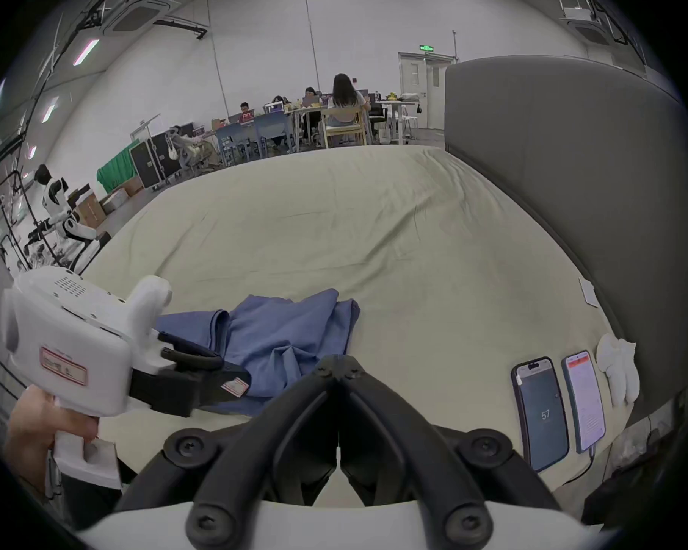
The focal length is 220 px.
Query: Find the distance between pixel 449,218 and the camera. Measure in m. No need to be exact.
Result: ~0.50 m
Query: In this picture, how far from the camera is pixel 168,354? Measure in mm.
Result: ~131 mm
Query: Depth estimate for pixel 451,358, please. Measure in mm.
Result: ~260 mm
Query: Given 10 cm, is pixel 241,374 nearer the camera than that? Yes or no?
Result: no
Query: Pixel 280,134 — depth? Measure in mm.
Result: ~2596 mm
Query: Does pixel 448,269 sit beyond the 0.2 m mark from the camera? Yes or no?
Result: yes
